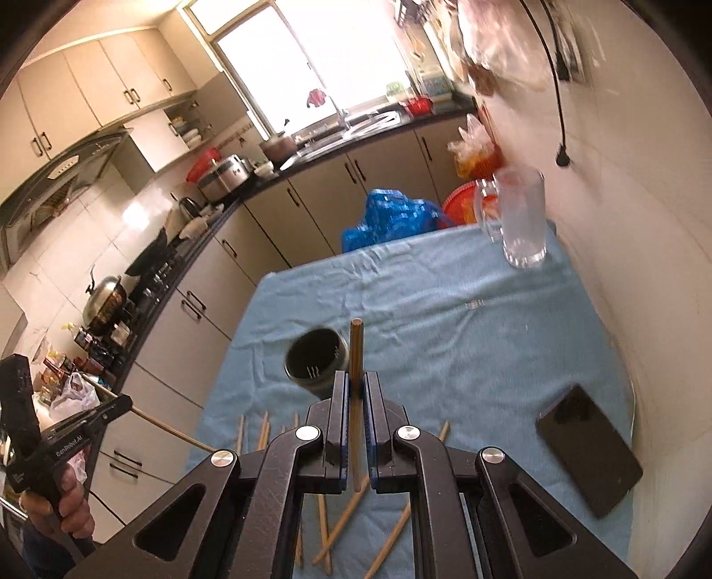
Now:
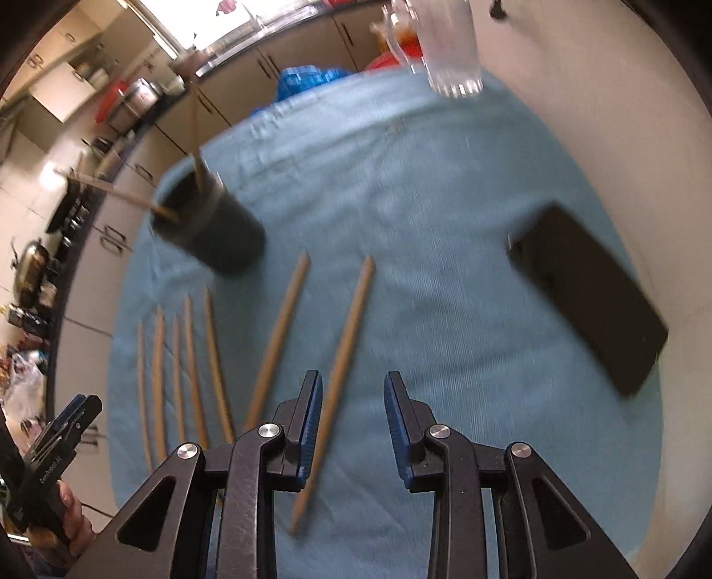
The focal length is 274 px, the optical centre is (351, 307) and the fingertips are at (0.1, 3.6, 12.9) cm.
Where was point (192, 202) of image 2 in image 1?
[333, 363]
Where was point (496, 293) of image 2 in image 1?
[523, 450]
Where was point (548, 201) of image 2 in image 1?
[575, 382]
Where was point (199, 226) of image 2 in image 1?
[330, 383]
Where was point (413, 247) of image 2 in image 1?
[476, 417]
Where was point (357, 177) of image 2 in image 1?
[442, 350]
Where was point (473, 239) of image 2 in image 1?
[516, 413]
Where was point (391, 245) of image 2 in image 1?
[462, 414]
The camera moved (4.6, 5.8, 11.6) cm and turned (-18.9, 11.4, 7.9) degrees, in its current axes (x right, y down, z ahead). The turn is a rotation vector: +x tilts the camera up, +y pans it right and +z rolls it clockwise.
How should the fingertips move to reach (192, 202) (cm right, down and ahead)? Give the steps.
Match in image 1: (333, 363)
Lens distortion: too large to triangulate
Estimated depth ≈ 18.2 cm
Right of the camera ≈ -12.8 cm
Down from the camera ≈ -8.5 cm
Offset = (right, down, depth) - fingertips = (-12.8, -8.5, 18.2) - (0.1, 3.6, 12.9) = (-12.9, -12.1, 5.3) cm
Between the fingers? no
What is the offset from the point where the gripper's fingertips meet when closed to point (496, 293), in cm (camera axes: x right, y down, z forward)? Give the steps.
Match in image 1: (523, 450)
Lens distortion: too large to triangulate
Estimated depth ≈ 17.8 cm
Right of the camera ≈ 10.6 cm
Down from the camera ≈ -1.1 cm
Offset = (right, down, depth) - fingertips = (10.6, -1.1, 17.8) - (0.1, 3.6, 12.9) = (10.5, -4.7, 4.9) cm
Between the fingers? no
